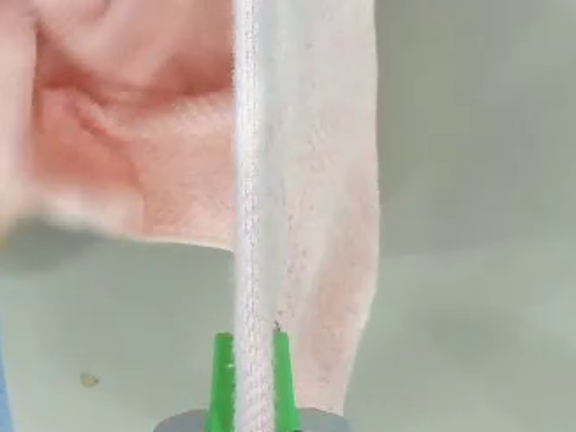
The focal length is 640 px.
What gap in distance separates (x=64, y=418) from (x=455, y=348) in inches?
15.52

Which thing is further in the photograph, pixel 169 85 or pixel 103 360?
pixel 103 360

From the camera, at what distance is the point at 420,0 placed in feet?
1.616

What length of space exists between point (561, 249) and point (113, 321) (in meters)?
0.408

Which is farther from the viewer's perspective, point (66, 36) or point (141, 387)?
point (141, 387)

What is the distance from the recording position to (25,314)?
0.598 meters

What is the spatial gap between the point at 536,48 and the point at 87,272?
1.456 ft

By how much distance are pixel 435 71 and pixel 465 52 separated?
0.030m

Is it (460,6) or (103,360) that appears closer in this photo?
(460,6)

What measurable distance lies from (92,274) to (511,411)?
406 millimetres

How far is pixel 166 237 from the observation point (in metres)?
0.522

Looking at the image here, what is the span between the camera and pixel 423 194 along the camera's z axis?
52.0 cm

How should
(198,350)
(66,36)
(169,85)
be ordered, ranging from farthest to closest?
(198,350) → (169,85) → (66,36)

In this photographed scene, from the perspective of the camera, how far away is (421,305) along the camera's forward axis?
53.7cm

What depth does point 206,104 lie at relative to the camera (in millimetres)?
479

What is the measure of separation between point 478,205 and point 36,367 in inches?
17.85

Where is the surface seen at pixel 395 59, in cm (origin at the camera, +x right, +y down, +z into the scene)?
(8.8, -12.6, 50.4)

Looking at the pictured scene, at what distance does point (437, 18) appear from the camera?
1.619 ft

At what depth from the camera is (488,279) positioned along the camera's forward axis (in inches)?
20.64

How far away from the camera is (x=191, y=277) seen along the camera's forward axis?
56.4 centimetres

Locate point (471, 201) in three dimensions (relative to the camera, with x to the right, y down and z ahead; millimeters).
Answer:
(151, -11, 515)

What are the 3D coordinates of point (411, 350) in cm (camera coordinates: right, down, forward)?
(10.8, 11.7, 54.6)

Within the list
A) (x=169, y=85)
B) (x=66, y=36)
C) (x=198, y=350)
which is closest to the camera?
(x=66, y=36)
